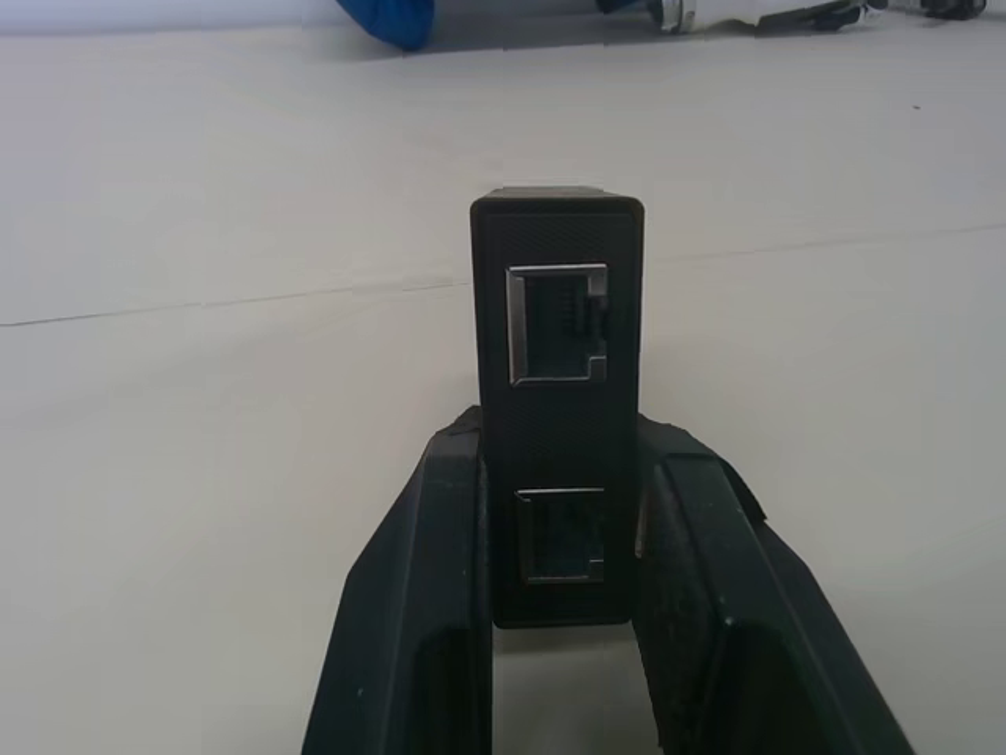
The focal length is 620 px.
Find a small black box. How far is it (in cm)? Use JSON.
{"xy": [557, 409], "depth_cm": 7.9}
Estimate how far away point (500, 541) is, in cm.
8.2
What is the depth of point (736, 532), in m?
0.06
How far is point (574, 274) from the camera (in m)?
0.08
